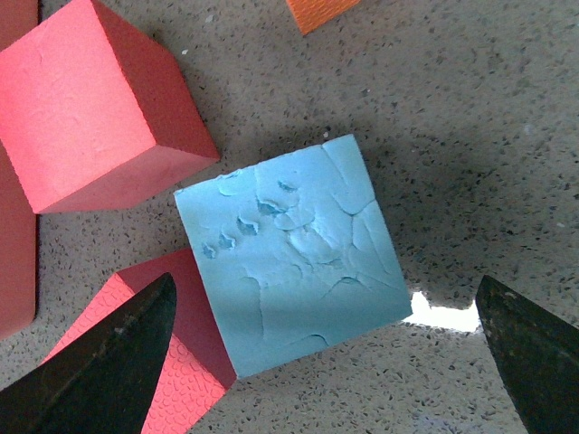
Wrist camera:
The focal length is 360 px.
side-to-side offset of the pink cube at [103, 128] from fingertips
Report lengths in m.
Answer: 0.072 m left
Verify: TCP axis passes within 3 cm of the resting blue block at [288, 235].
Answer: yes
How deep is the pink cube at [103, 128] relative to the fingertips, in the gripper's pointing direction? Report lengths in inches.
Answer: 1.8 in
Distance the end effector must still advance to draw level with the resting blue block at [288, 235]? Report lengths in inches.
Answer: 0.5 in
